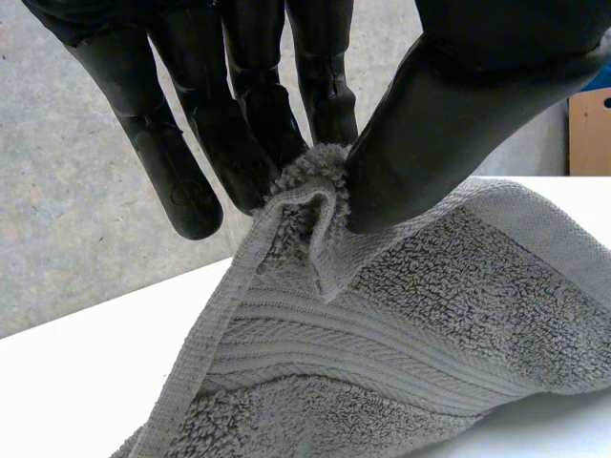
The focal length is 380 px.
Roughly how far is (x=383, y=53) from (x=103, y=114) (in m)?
0.591

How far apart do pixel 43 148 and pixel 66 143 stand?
1.18 inches

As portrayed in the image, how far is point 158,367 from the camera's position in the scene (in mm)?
400

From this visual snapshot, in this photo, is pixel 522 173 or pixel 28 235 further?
pixel 522 173

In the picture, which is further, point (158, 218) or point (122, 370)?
point (158, 218)

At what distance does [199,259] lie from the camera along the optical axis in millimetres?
675

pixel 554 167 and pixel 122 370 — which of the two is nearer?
pixel 122 370

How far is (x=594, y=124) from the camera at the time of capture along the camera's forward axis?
4.050ft

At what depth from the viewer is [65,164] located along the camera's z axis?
55.4cm

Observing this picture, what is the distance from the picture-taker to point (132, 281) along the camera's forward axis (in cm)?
62.2

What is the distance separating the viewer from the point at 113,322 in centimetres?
52.6

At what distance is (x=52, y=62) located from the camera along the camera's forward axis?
20.89 inches

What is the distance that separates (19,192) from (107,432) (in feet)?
1.294

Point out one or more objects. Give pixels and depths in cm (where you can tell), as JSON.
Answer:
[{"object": "brown box", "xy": [589, 130], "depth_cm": 124.7}, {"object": "towel", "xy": [381, 316]}]

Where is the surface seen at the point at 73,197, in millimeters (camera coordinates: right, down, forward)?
(-353, -52, 565)

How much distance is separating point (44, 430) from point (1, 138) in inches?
15.82

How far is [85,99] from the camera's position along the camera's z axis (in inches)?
21.91

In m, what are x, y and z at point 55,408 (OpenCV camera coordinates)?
(-0.244, 0.172, 0.361)
